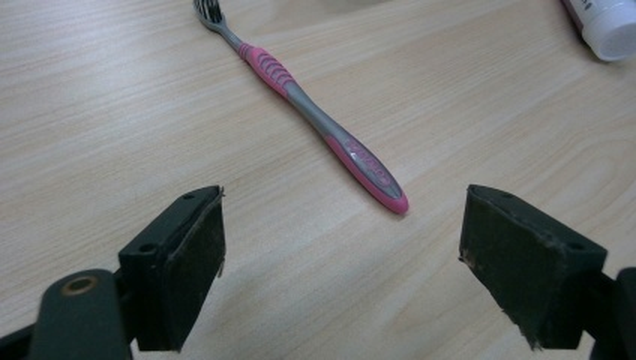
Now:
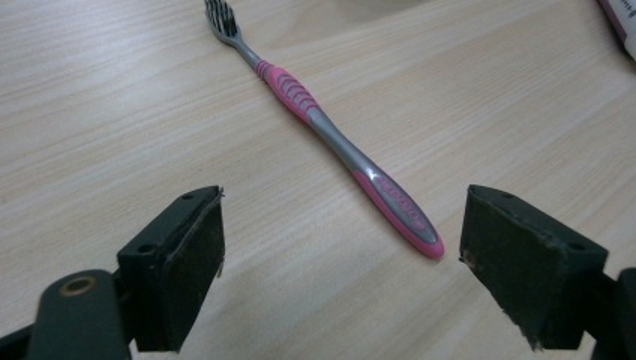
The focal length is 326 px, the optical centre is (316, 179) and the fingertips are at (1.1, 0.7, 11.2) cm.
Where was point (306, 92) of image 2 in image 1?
[284, 69]
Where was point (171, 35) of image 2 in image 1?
[160, 22]
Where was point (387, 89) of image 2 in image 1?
[362, 70]
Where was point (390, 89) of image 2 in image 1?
[364, 70]
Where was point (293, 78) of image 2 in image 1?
[272, 57]
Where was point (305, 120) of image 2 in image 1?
[282, 94]
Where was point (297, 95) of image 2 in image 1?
[275, 71]
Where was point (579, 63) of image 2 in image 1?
[541, 51]
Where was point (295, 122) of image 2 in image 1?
[274, 97]
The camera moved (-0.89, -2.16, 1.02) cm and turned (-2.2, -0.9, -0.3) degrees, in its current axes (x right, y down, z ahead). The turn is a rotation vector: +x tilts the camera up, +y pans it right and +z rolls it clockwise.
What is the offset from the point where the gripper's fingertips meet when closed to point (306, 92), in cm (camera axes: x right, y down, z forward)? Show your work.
Same point in image 1: (284, 69)
Lens distortion: small
With the camera's turn undone = (284, 69) rotated by (2.2, 0.9, 0.3) degrees = (289, 55)
Shift in y = 55 - 92 = -37 px
Pixels from centre = 55 - 179 = -124 px
Depth = (focal length * move down - pixels from centre * move ahead) / shift = (326 * (-2.16) - (-124) * 1.02) / (-37) = (-704.16 - (-126.48)) / (-37) = -577.68 / (-37) = 15.6 cm
Right of the camera = (x - centre x) * depth / focal length = (306 - 316) * 15.6 / 326 = -0.5 cm
Down from the camera = (y - centre y) * depth / focal length = (92 - 179) * 15.6 / 326 = -4.2 cm
From the fingertips = (right, down, depth) - fingertips = (-0.5, -4.2, 15.6) - (1.1, 0.7, 11.2) = (-1.6, -4.9, 4.4) cm
Would closing now pinch that exact spot? no
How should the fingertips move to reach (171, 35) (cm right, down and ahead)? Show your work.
Same point in image 1: (160, 22)
Lens distortion: small
With the camera's turn undone = (160, 22) rotated by (2.2, 0.9, 0.3) degrees = (164, 7)
Shift in y = 7 - 35 = -28 px
Pixels from centre = 7 - 179 = -172 px
Depth = (focal length * move down - pixels from centre * move ahead) / shift = (326 * (-2.16) - (-172) * 1.02) / (-28) = (-704.16 - (-175.44)) / (-28) = -528.72 / (-28) = 18.9 cm
Right of the camera = (x - centre x) * depth / focal length = (171 - 316) * 18.9 / 326 = -8.4 cm
Down from the camera = (y - centre y) * depth / focal length = (35 - 179) * 18.9 / 326 = -8.3 cm
From the fingertips = (right, down, depth) - fingertips = (-8.4, -8.3, 18.9) - (1.1, 0.7, 11.2) = (-9.5, -9.0, 7.7) cm
Would closing now pinch that exact spot? no
